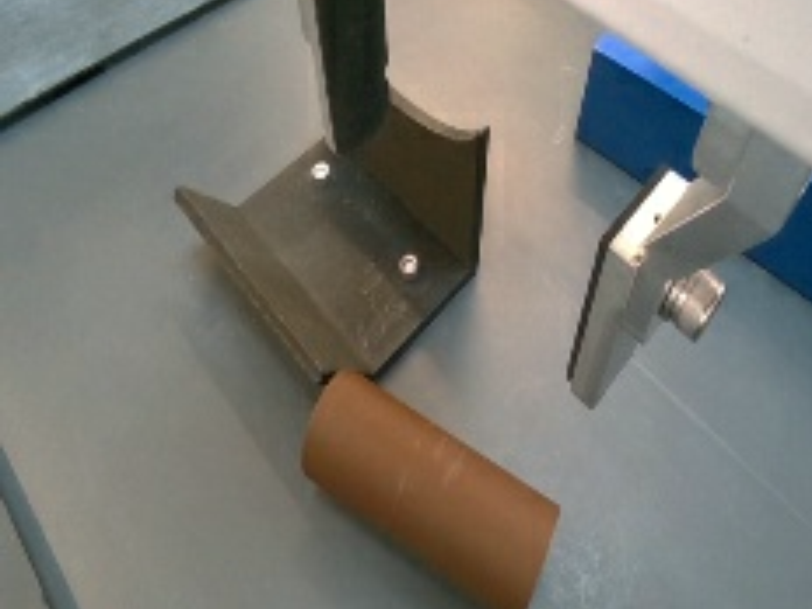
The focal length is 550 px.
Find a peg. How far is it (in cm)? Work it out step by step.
Location: (428, 509)
Opposite edges: (316, 411), (541, 571)
Span in the image = √((541 - 316)² + (571 - 411)²) = 276 px
True span ≈ 9.9 cm
Depth = focal length × true span / span in the image = 550 × 9.9 / 276 = 19.7 cm
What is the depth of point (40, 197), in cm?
32.5
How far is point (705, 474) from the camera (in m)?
0.253
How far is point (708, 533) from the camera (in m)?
0.241
